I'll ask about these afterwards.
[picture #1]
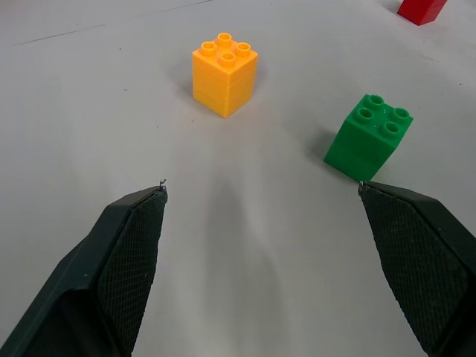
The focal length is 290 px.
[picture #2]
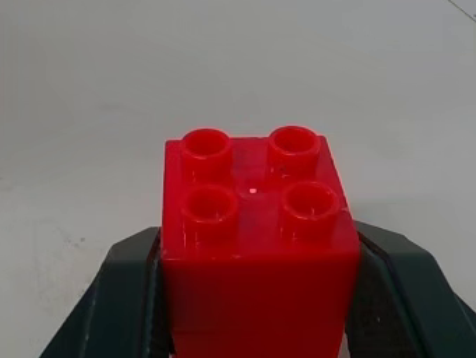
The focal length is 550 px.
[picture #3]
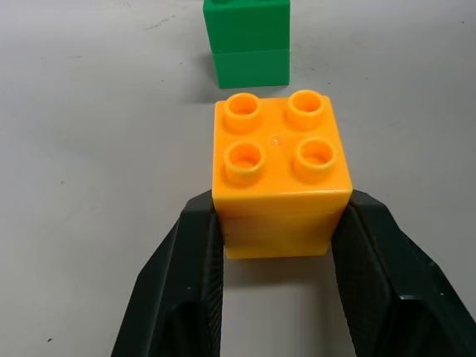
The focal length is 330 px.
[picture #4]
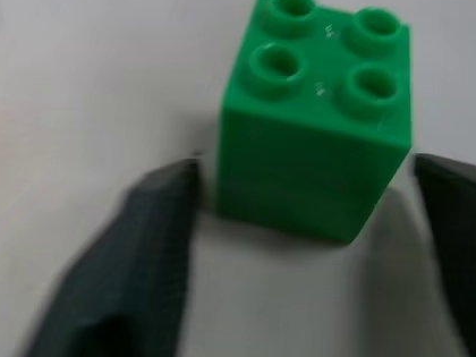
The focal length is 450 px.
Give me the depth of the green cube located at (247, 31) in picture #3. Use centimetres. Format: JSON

{"estimate_cm": 11.8}

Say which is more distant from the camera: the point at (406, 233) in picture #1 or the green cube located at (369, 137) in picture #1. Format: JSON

{"estimate": "green cube located at (369, 137) in picture #1"}

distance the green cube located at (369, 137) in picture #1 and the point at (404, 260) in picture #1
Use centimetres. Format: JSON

{"estimate_cm": 9.6}

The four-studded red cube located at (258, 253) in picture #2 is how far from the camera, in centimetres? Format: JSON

{"estimate_cm": 7.8}

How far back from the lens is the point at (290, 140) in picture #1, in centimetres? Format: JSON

{"estimate_cm": 19.5}

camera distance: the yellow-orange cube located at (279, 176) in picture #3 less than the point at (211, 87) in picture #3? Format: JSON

{"estimate": true}

